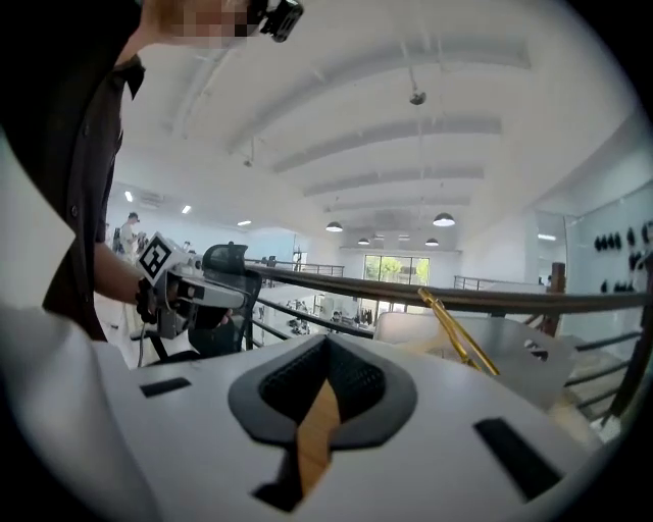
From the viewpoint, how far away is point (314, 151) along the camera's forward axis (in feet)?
10.57

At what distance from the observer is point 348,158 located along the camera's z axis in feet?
11.16

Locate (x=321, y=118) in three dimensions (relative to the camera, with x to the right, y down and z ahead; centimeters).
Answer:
(-8.7, -258.5, 229.4)

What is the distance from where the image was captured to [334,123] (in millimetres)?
2404

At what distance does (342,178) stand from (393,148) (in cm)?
179.0

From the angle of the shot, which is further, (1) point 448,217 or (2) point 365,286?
(1) point 448,217

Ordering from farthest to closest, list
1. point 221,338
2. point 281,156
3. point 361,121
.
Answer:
point 281,156 > point 361,121 > point 221,338

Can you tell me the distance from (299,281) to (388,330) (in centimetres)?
55.9

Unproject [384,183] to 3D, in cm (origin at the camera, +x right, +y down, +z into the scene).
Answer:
(156.9, -200.3, 379.5)

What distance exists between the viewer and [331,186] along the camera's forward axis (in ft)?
15.02

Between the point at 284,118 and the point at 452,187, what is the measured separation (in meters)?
4.47

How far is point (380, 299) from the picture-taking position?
576mm

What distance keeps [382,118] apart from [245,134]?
2749 mm

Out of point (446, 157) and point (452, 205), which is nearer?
point (446, 157)

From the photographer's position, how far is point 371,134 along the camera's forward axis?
255.8cm

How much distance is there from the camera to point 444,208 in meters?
4.24

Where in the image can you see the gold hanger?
(454, 331)

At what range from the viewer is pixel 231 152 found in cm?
295.3
